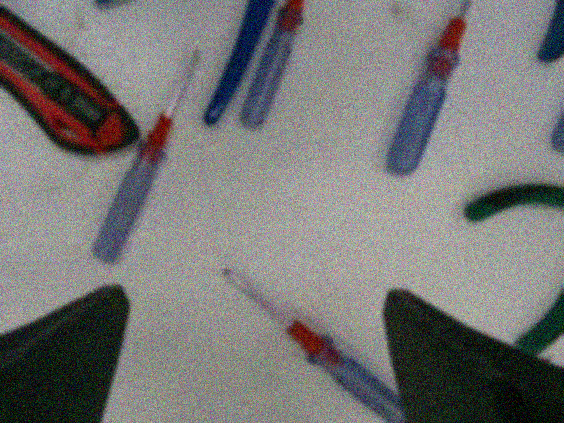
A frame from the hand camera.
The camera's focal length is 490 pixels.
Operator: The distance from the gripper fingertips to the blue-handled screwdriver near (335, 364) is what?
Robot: 169 millimeters
